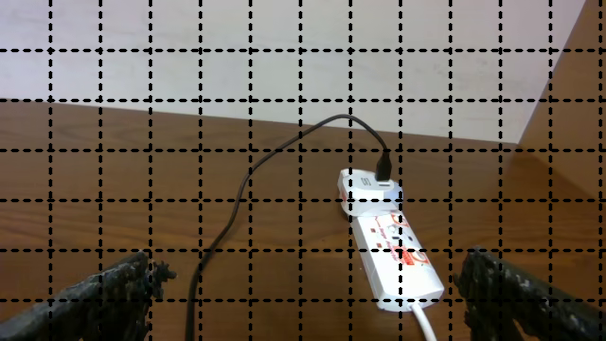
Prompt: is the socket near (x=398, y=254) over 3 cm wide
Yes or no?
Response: Yes.

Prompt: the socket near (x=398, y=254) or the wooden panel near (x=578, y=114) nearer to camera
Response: socket

